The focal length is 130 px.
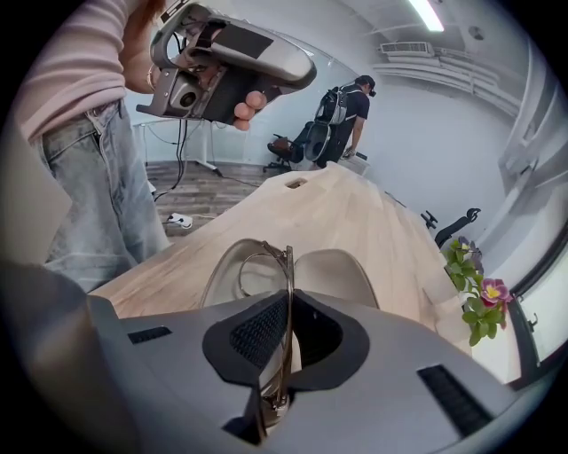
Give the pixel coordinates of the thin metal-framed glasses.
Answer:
(286, 262)

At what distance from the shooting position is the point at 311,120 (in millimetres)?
2156

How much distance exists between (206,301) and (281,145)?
87.35 inches

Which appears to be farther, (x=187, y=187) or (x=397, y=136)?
(x=397, y=136)

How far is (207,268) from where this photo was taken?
0.142 metres

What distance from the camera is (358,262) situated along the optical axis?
0.722 ft

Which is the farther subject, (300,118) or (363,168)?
(363,168)

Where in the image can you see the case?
[335, 267]

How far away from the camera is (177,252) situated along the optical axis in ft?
0.461

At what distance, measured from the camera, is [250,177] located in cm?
188.9

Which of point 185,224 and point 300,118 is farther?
point 300,118

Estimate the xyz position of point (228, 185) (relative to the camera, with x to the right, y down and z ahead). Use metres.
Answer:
(-0.770, -0.504, 1.565)

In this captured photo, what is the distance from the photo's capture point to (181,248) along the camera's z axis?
5.75 inches

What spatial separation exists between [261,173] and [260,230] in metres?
2.112

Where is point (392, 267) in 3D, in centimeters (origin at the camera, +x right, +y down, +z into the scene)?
(21.8, 8.8, 23.5)

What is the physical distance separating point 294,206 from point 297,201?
24mm

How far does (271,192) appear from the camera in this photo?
30.7cm

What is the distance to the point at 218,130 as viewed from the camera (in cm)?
169.4

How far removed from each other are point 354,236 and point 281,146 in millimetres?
2067
